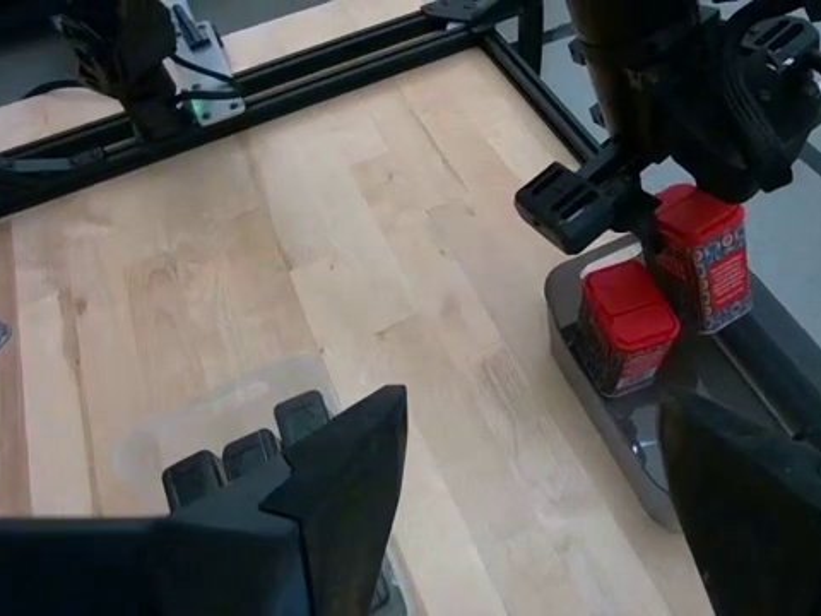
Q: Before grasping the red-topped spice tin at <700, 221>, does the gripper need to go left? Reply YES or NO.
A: NO
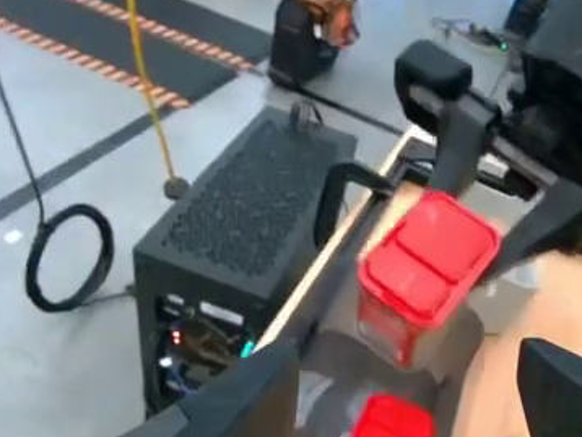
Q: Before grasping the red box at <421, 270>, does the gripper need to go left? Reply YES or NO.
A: NO
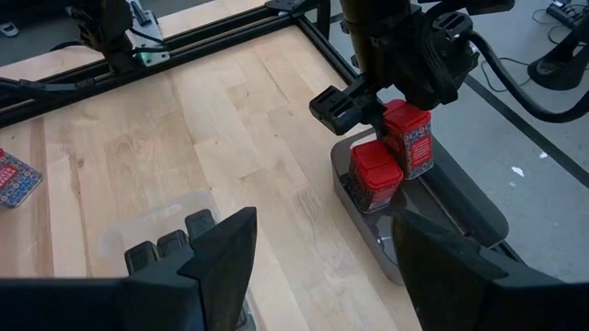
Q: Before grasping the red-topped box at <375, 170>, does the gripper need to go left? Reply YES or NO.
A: NO
